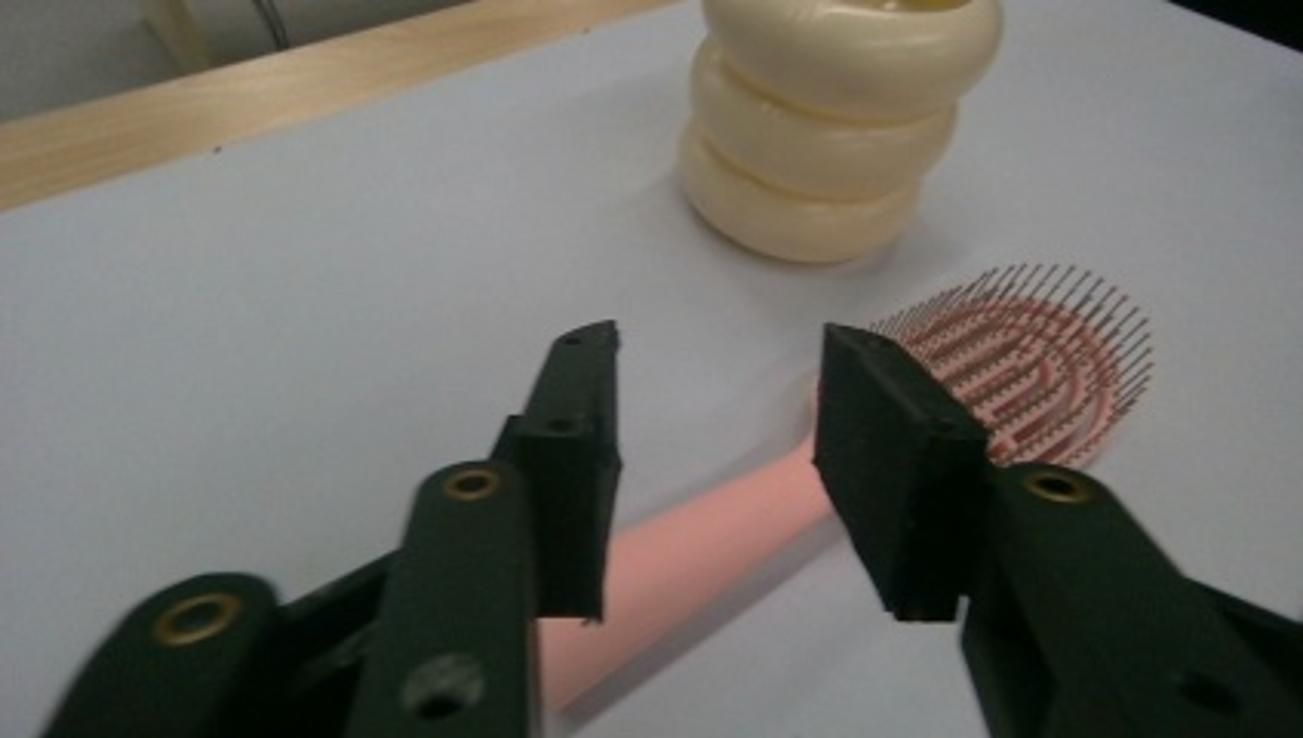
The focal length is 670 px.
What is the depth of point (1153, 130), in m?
0.359
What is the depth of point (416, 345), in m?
0.229
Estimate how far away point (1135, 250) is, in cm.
29.5
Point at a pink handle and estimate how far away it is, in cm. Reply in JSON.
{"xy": [680, 558], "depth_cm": 17.7}
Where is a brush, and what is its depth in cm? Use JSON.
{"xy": [1027, 339], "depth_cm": 23.8}
